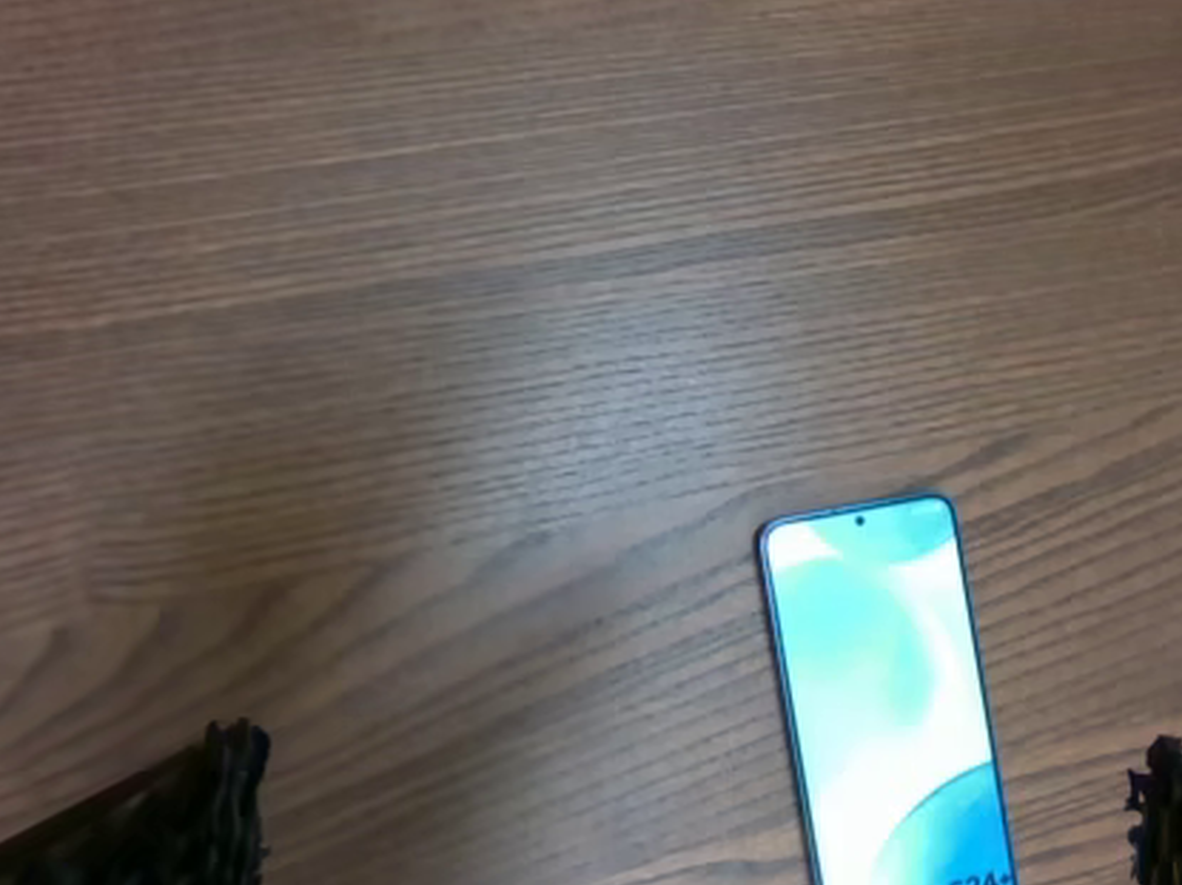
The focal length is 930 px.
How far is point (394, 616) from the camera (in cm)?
29.6
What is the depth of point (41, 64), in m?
0.28
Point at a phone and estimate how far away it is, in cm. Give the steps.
Pixel: (887, 709)
Endpoints: (793, 743), (987, 710)
Apparent size = √((987 - 793)² + (743 - 710)²) = 197 px
True size ≈ 7.2 cm
Distance from the camera = focal length · true size / apparent size = 930 · 7.2 / 197 = 34.0 cm
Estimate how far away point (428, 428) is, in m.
0.30
